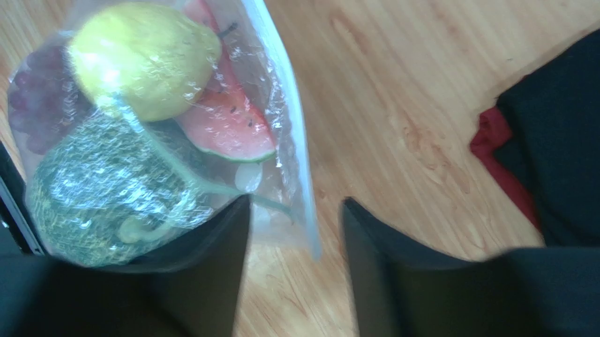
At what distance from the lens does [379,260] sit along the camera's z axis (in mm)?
76

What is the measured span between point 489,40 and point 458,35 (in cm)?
2.8

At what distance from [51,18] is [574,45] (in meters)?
0.486

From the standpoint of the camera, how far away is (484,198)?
0.274m

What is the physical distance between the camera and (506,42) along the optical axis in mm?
271

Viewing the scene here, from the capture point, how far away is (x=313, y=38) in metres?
0.287

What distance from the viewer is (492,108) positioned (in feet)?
0.830

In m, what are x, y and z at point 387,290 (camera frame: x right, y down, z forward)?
(0.021, 0.028, 0.069)

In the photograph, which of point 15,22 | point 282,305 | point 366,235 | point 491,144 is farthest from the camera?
point 15,22

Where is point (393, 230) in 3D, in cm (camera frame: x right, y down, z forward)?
(3.2, 2.0, 9.8)

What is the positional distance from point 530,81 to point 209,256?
0.909 ft

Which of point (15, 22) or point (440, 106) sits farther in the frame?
point (15, 22)

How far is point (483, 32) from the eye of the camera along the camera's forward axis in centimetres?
27.3

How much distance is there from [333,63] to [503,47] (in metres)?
0.154

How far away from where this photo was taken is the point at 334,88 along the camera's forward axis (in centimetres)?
28.6

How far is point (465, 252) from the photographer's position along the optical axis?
27.7cm

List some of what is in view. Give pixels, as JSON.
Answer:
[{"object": "zipper", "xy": [299, 134]}]

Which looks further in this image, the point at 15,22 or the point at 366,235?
the point at 15,22
